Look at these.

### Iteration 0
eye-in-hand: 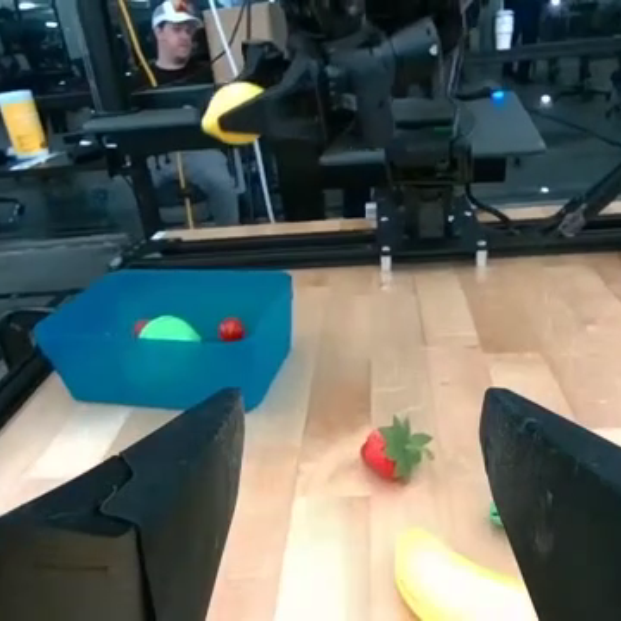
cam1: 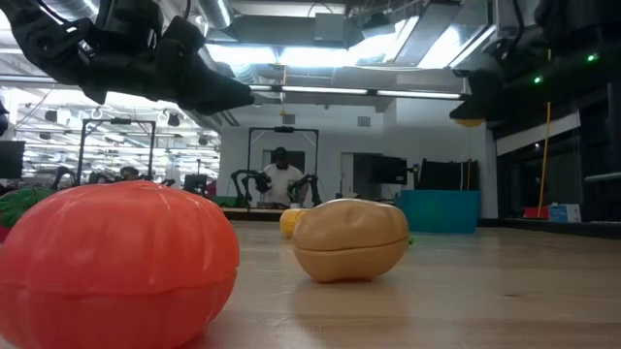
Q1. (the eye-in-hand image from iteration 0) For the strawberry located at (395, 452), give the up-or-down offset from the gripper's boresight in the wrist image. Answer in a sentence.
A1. Moving 5.3 inches down aligns it.


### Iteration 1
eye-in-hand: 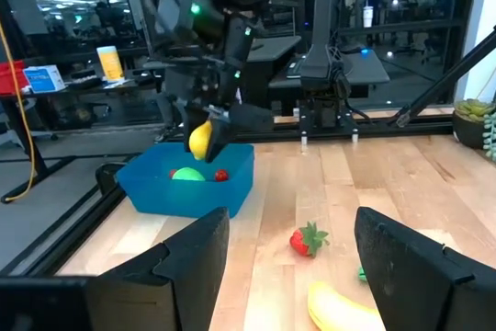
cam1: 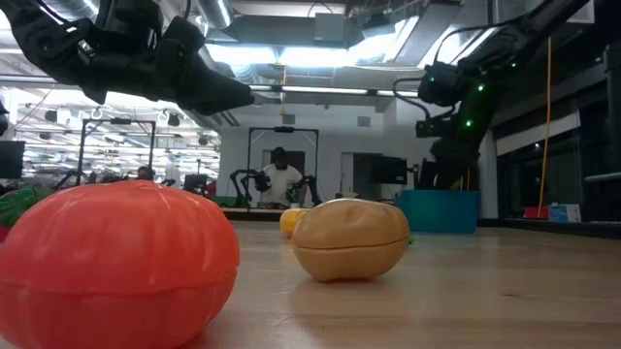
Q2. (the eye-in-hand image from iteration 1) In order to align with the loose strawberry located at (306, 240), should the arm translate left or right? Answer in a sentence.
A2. It's right for the loose strawberry located at (306, 240).

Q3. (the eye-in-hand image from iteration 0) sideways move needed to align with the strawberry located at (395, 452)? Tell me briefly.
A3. Approximately 1.4 inches right.

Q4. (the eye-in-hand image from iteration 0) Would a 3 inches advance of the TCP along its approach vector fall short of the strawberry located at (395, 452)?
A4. Yes.

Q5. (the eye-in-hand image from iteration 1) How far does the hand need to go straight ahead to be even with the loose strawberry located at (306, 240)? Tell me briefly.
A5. Estimated 7.4 inches.

